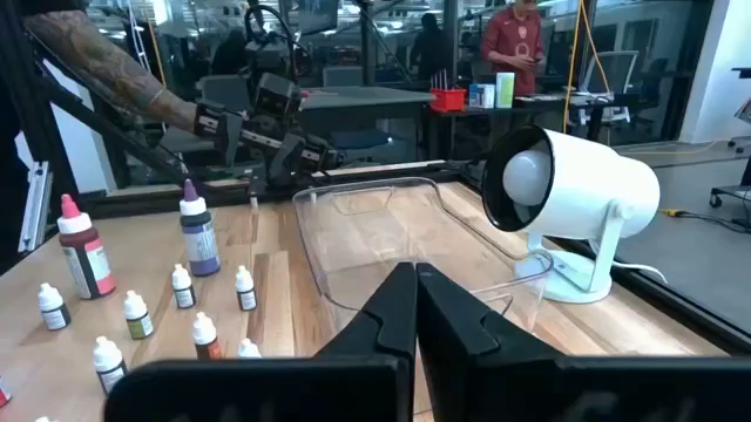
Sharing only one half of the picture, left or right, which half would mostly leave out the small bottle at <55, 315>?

Right

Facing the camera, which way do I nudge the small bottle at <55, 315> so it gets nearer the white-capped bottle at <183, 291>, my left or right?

Left

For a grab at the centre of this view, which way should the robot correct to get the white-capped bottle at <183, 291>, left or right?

Left

